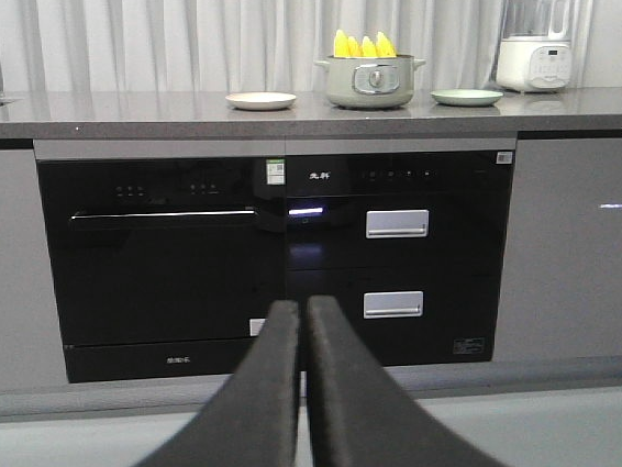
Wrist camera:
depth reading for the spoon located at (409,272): not visible
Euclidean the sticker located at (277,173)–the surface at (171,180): 0.25 metres
